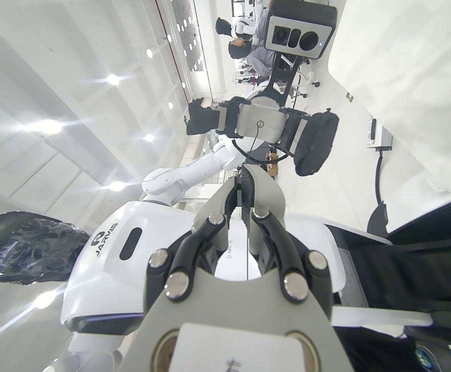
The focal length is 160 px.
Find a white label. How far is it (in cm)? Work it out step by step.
Location: (202, 348)
Opposite edges: (175, 347), (301, 347)
Size in pixels = 301 - 175 = 126 px
Real size ≈ 3.7 cm
Distance from the camera = focal length * real size / size in pixels = 160 * 3.7 / 126 = 4.7 cm
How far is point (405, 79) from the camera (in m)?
0.254
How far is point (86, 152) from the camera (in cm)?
373.3
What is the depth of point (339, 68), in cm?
42.9
